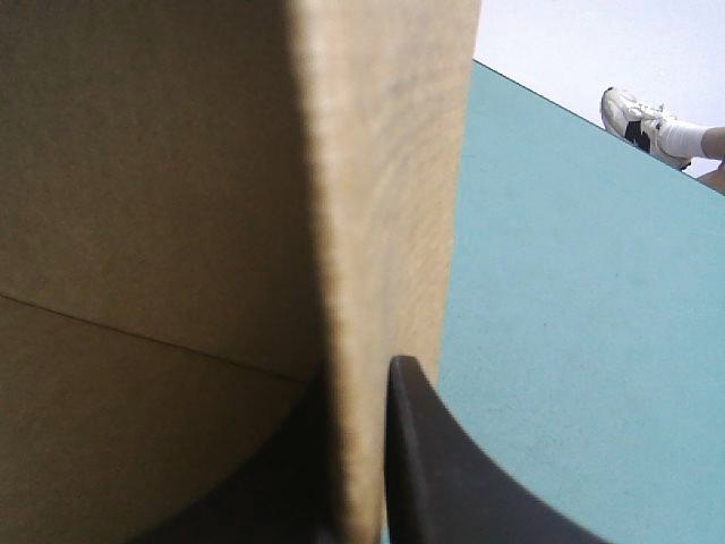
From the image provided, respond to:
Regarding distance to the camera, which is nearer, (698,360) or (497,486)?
(497,486)

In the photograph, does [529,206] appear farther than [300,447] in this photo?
Yes

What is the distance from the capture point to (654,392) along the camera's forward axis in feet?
1.520

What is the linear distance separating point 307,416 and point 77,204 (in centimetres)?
12.3

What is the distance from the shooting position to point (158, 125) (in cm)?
16.3

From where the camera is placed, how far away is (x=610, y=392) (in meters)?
0.456

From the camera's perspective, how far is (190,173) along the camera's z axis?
0.167 metres

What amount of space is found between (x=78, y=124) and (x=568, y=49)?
0.960 meters

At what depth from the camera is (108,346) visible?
0.190 m

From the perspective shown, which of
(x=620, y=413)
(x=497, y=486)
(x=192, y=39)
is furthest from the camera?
(x=620, y=413)

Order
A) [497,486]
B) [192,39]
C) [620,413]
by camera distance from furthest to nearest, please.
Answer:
[620,413] > [192,39] > [497,486]

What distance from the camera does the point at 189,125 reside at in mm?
162

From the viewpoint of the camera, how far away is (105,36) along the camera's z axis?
0.157m

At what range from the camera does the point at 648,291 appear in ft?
1.630

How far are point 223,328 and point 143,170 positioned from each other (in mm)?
56

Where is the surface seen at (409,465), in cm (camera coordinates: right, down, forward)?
(0.7, 3.0, 7.7)

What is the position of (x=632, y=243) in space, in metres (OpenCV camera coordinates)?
(0.247, -0.002, 0.512)

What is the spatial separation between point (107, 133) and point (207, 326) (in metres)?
0.067

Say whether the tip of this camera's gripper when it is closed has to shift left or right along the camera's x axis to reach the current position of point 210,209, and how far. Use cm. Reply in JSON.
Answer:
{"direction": "left", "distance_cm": 4.7}

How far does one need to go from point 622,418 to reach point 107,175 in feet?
1.410

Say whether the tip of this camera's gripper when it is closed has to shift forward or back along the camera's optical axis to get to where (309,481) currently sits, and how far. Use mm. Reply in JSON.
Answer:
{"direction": "back", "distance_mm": 50}

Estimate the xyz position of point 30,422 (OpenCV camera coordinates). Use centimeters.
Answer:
(-10.3, 5.5, 17.7)

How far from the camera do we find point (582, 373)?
45.7 cm

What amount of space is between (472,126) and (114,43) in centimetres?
41.0

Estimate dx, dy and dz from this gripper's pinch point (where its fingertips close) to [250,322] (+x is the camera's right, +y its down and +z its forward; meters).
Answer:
(-0.037, -0.007, 0.058)

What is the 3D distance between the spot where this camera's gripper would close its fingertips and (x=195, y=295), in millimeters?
81
